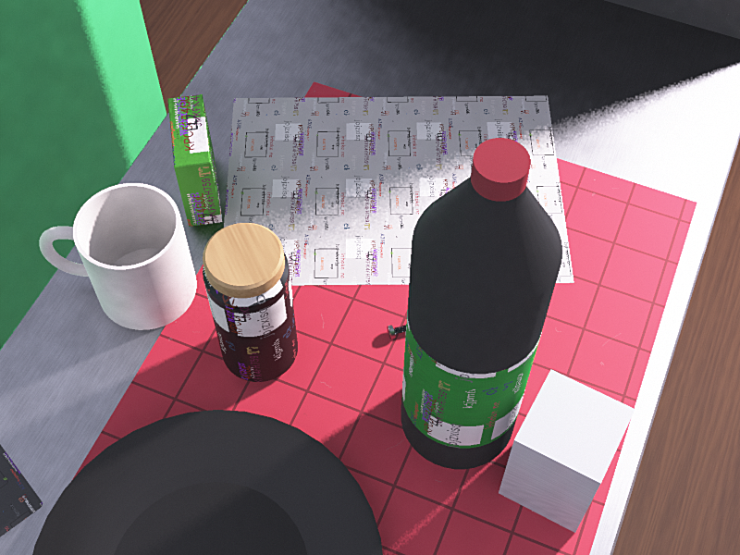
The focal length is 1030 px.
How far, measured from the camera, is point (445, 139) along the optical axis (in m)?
0.946

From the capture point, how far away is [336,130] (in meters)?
0.951

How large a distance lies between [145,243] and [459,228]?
1.278 ft

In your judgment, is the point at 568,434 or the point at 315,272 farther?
the point at 315,272

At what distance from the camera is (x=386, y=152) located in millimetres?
937

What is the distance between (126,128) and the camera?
146.9cm

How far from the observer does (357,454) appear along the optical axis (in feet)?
2.552

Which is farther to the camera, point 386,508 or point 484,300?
point 386,508

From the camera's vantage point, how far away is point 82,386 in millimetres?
809

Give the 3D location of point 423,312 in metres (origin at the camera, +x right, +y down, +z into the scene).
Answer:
(0.032, 0.021, 0.615)

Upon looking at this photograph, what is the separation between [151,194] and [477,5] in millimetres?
423

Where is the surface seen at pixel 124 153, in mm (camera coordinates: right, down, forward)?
(-356, -180, 1489)

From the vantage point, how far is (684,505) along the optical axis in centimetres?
146.5

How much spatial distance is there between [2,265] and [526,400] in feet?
2.520

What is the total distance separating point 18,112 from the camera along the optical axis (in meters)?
1.212

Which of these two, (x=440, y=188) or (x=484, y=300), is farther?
(x=440, y=188)

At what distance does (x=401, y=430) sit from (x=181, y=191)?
26.8cm
